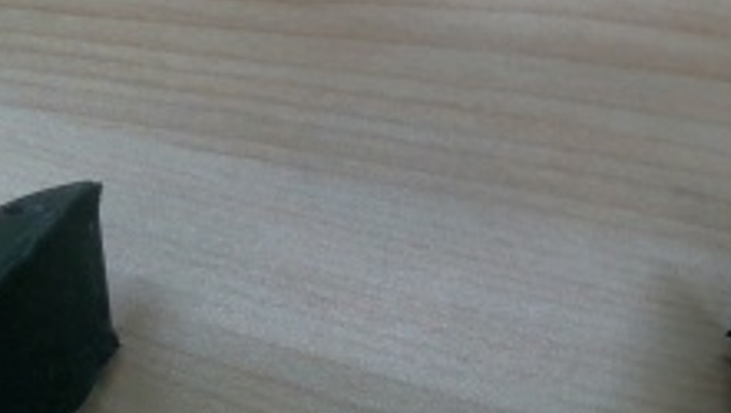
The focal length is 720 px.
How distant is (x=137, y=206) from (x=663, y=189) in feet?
0.267

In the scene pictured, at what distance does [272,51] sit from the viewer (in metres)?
0.122

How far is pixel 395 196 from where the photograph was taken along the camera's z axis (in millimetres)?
111

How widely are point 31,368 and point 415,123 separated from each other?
2.69 inches

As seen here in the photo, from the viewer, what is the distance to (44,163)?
11.2 centimetres

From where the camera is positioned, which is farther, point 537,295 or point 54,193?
point 537,295

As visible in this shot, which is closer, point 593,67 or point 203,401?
point 203,401

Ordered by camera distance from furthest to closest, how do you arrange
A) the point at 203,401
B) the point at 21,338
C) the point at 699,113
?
the point at 699,113
the point at 203,401
the point at 21,338

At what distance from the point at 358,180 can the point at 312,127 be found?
1.2 centimetres

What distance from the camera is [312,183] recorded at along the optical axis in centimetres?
11.2

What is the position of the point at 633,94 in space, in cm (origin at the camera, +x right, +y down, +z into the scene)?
(4.5, -1.9, 12.0)

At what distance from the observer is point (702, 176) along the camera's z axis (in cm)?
11.4

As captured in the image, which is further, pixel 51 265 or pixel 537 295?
pixel 537 295

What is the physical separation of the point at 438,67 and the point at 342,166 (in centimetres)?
2.5

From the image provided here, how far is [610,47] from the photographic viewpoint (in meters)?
0.124

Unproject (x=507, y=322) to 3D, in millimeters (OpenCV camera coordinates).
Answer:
(20, 16, 103)

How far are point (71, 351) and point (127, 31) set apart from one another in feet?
0.217

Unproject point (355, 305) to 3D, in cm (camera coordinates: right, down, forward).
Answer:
(-0.1, 1.4, 10.4)

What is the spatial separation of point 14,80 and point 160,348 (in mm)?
54

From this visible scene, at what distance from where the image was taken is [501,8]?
12.7 centimetres

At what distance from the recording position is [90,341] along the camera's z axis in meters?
0.083

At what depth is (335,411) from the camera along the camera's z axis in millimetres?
97

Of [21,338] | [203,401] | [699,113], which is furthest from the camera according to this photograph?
[699,113]
